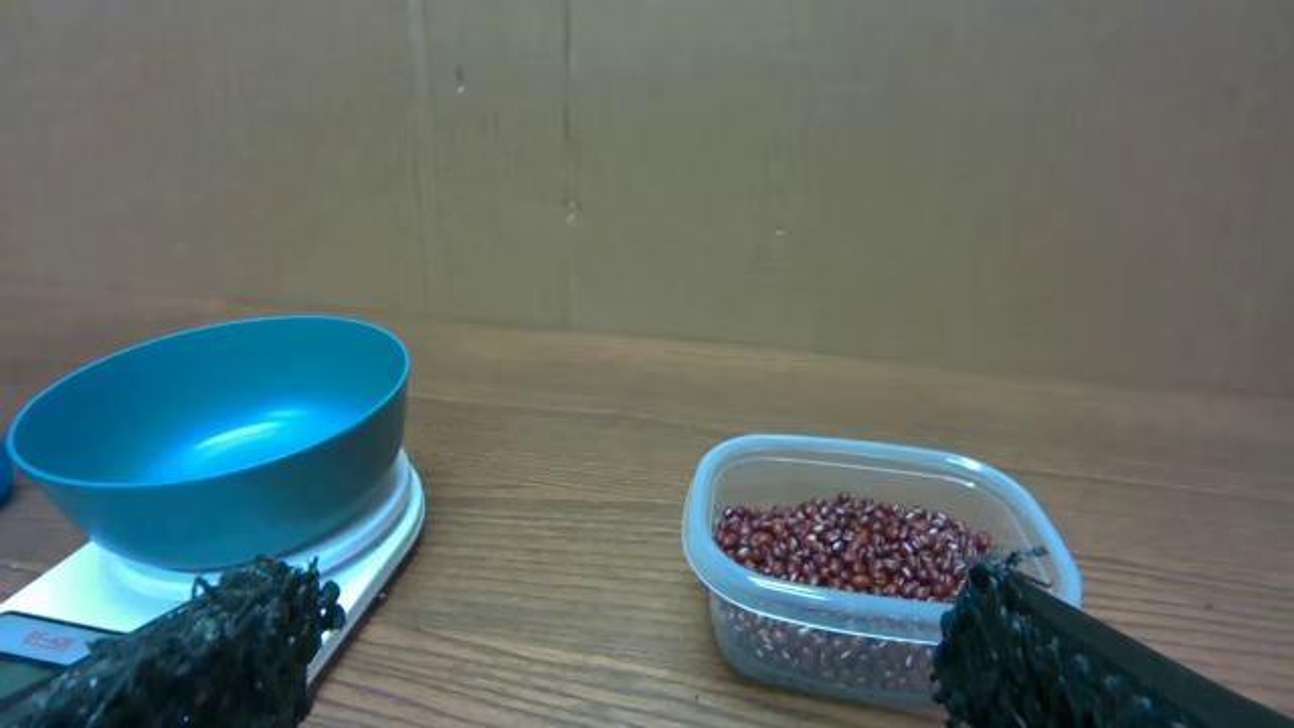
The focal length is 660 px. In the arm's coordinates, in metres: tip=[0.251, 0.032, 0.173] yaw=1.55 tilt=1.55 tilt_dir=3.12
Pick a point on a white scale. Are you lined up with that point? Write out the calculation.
White scale: pixel (102, 595)
Where the gripper would land if lowered vertically: below the image
Offset right in the image ~ -0.244 m
Offset up in the image ~ 0.149 m
Image right, in the arm's axes = (cos(yaw), sin(yaw)) = (cos(1.55), sin(1.55)) = (0.021, 1.000)
Image up, in the arm's axes = (-sin(yaw), cos(yaw)) = (-1.000, 0.021)
Move = offset right * image right + offset up * image up = -0.244 * (0.021, 1.000) + 0.149 * (-1.000, 0.021) = (-0.154, -0.241) m
Target = tip + move = (0.251, 0.032) + (-0.154, -0.241) = (0.097, -0.209) m
Distance to move = sqrt((-0.154)**2 + (-0.241)**2) = 0.286 m
Lined up (within 0.02 m)? 0.286 >= 0.02, so no
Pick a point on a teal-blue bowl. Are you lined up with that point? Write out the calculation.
Teal-blue bowl: pixel (209, 447)
Where the gripper would land if lowered vertically: below the image
Offset right in the image ~ -0.242 m
Offset up in the image ~ 0.237 m
Image right, in the arm's axes = (cos(yaw), sin(yaw)) = (cos(1.55), sin(1.55)) = (0.021, 1.000)
Image up, in the arm's axes = (-sin(yaw), cos(yaw)) = (-1.000, 0.021)
Move = offset right * image right + offset up * image up = -0.242 * (0.021, 1.000) + 0.237 * (-1.000, 0.021) = (-0.242, -0.237) m
Target = tip + move = (0.251, 0.032) + (-0.242, -0.237) = (0.009, -0.205) m
Distance to move = sqrt((-0.242)**2 + (-0.237)**2) = 0.339 m
Lined up (within 0.02 m)? 0.339 >= 0.02, so no
